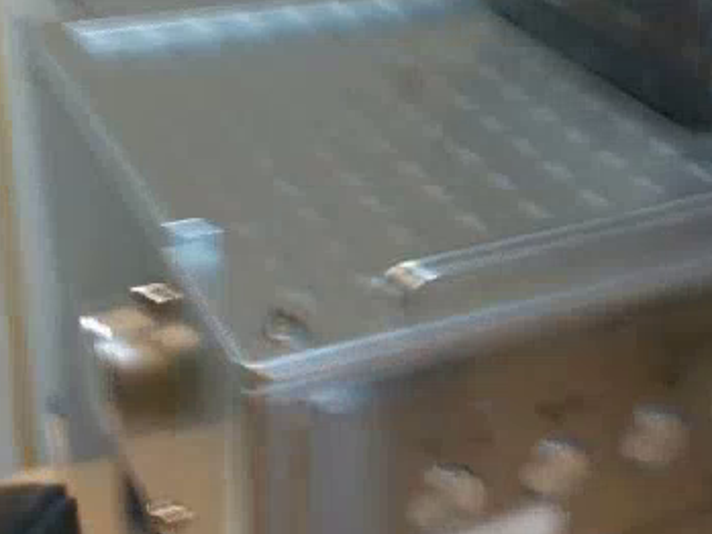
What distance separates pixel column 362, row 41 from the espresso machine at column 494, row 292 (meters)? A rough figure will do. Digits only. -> 0.17
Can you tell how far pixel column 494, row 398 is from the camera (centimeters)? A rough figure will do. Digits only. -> 28
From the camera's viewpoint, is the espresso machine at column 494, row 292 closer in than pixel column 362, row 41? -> Yes
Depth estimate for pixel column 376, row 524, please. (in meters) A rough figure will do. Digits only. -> 0.28
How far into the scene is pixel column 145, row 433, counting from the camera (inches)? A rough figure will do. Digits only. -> 13
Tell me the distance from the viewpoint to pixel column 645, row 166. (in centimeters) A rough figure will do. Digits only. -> 34
